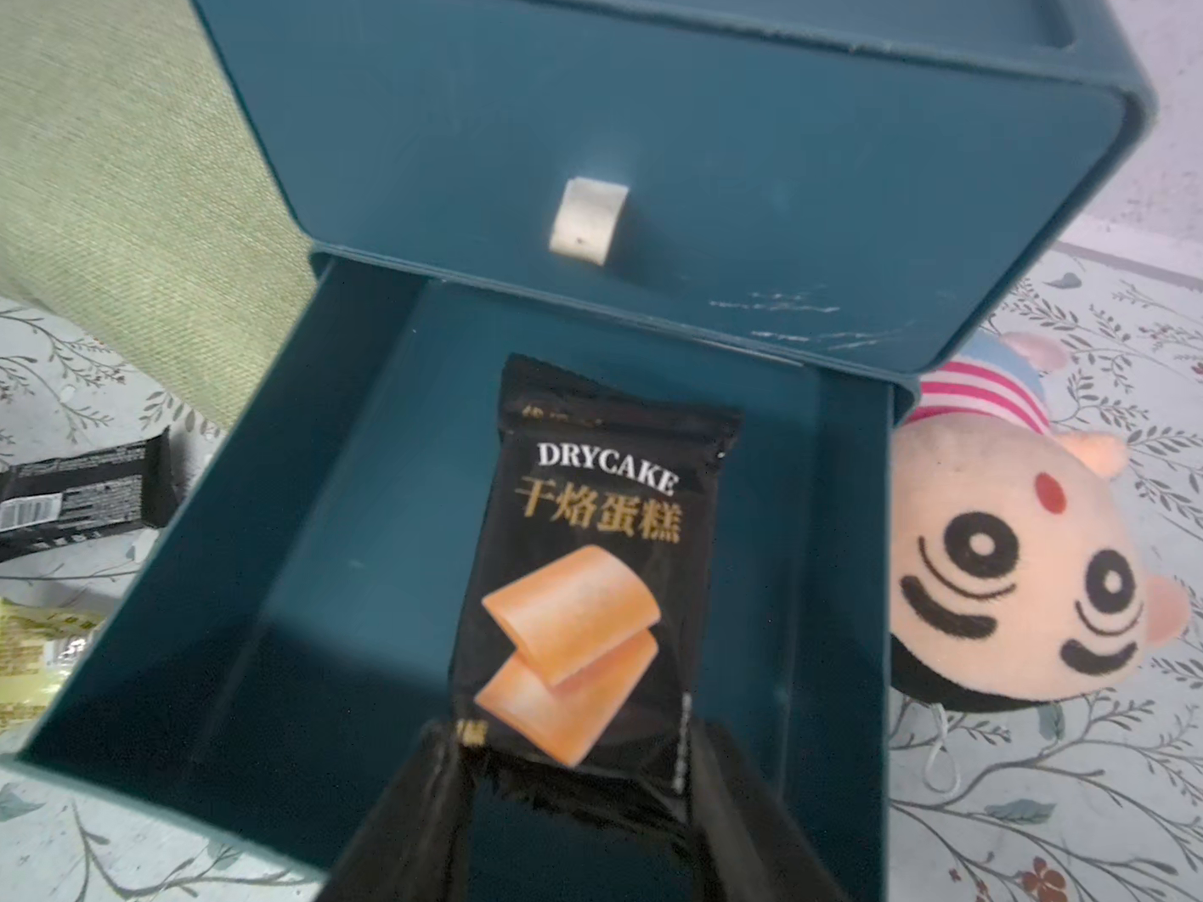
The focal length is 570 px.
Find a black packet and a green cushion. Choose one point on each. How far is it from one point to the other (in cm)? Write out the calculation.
Black packet: at (64, 500), depth: about 28.2 cm
Green cushion: at (8, 136), depth: about 25.2 cm
Offset in the image plane: about 15.4 cm
Depth offset = 28.2 - 25.2 = 3.0 cm
Total distance = sqrt(offset in the image plane^2 + depth offset^2) = sqrt(15.4^2 + 3.0^2) = 15.7 cm
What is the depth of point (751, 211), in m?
0.13
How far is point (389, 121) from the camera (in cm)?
13.5
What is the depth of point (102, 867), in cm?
22.0
